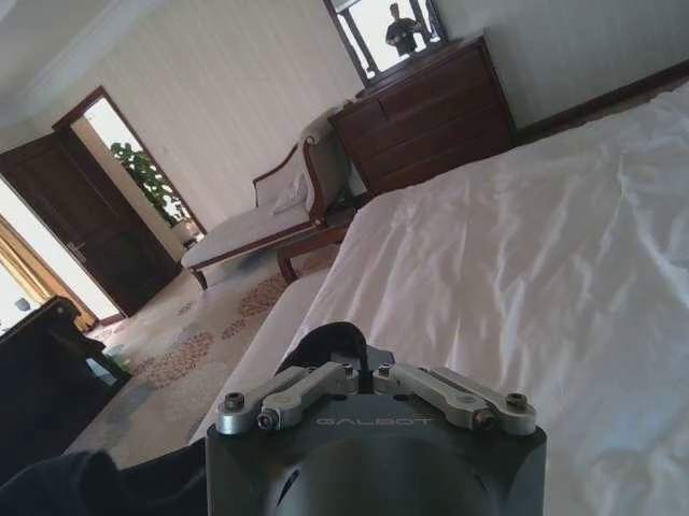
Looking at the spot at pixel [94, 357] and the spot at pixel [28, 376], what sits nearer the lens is the spot at pixel [28, 376].
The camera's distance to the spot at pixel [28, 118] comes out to 4.25 m.
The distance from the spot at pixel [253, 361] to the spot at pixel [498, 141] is 2.20 m.
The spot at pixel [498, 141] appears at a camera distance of 2.77 m.
